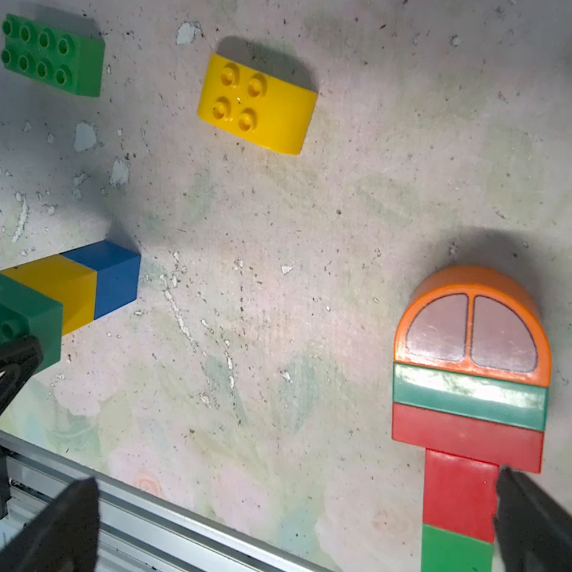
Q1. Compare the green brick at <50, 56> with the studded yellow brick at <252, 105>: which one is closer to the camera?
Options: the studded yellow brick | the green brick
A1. the studded yellow brick

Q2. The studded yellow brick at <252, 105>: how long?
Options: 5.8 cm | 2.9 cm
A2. 5.8 cm

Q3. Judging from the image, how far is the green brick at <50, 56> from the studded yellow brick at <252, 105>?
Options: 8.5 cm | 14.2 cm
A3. 14.2 cm

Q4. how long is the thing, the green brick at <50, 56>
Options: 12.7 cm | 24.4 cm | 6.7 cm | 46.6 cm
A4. 6.7 cm

